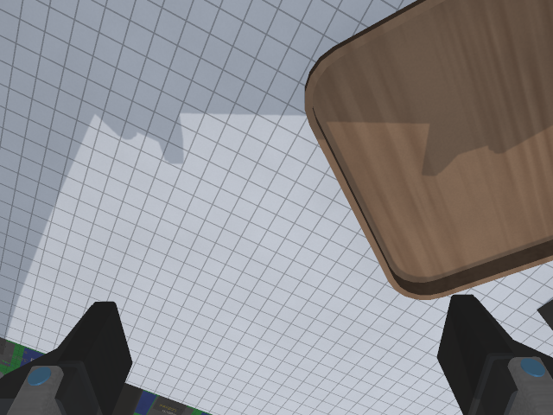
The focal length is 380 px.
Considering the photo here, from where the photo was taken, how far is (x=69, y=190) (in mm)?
182

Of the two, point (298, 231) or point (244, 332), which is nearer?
point (298, 231)

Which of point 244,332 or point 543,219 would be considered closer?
point 543,219

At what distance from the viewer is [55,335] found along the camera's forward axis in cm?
23.0

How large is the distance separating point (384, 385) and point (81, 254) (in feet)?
0.626

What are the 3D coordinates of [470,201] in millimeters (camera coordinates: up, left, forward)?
(3, -86, 169)

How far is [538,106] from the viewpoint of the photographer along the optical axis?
0.149m

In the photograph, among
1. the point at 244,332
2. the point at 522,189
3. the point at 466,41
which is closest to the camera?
the point at 466,41

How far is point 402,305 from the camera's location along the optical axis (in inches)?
8.01

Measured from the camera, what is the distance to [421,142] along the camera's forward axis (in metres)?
0.158

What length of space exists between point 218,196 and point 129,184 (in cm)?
4.2

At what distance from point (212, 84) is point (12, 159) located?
0.336 feet

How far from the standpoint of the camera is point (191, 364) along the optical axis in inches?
9.25

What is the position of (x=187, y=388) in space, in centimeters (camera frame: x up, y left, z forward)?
(-11.7, 5.7, 24.6)

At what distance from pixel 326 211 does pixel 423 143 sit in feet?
0.170

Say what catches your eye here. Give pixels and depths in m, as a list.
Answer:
- tray (444, 139): 0.157 m

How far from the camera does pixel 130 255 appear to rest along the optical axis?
0.198 m

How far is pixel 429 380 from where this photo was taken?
22.9 cm
